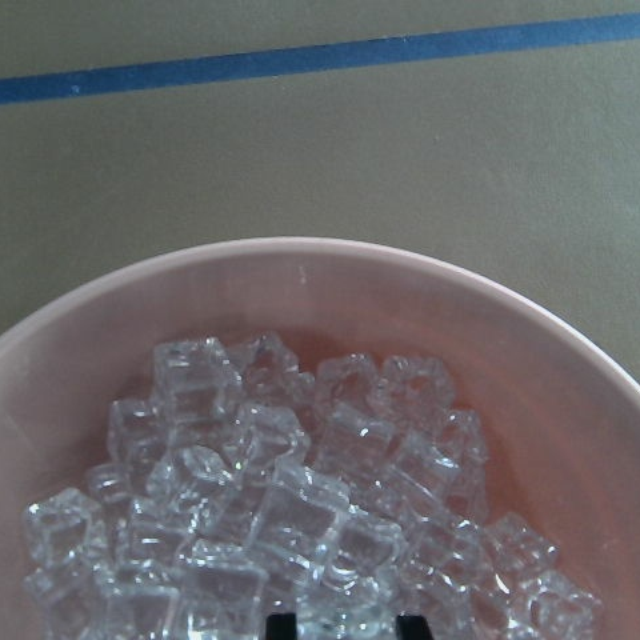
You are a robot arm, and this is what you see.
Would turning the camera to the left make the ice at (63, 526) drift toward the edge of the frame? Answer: No.
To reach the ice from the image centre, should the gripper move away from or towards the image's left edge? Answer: Towards.
